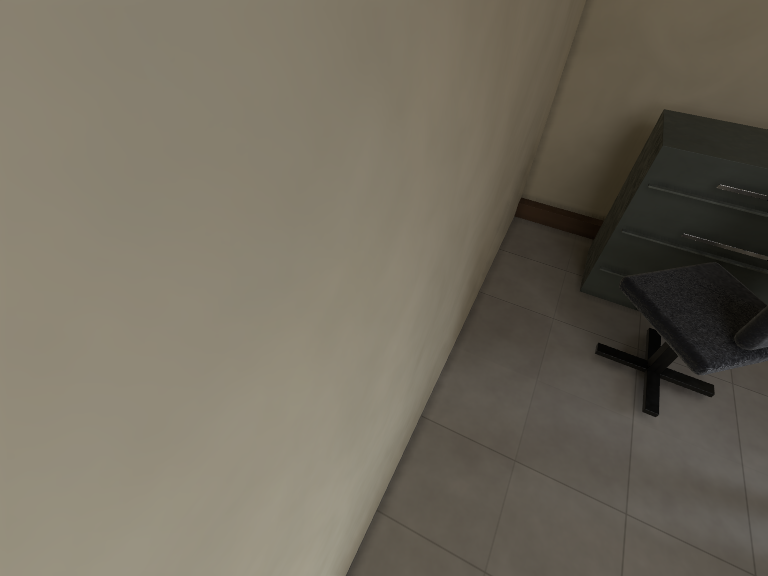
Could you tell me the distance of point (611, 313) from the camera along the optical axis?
2.328 m

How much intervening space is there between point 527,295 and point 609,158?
1016 millimetres

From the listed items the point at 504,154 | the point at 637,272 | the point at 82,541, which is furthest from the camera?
the point at 637,272

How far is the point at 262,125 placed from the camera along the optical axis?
0.255 m

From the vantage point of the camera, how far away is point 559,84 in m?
2.348

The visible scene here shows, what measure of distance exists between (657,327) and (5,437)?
1.947 m

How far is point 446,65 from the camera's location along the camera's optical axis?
1.711ft

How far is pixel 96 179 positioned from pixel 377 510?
1691 millimetres

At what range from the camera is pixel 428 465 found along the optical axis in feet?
5.593

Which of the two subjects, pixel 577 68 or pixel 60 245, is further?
pixel 577 68

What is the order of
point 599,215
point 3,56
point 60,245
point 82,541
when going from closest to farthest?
1. point 3,56
2. point 60,245
3. point 82,541
4. point 599,215

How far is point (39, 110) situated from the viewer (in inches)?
5.80

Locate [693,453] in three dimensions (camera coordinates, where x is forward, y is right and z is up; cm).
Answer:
(177.4, 138.5, -74.1)

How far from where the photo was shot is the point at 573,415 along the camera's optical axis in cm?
188.2

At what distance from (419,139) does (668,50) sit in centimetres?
230.0

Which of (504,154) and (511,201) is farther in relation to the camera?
(511,201)

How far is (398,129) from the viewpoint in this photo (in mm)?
453

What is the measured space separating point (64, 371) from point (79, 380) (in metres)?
0.011

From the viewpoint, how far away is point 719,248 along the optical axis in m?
1.920

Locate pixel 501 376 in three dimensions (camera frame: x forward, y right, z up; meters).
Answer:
(2.016, 0.598, -0.450)

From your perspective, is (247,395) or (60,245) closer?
(60,245)

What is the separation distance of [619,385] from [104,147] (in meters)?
2.315

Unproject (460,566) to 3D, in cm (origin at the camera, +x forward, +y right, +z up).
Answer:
(146.1, 28.2, -102.6)
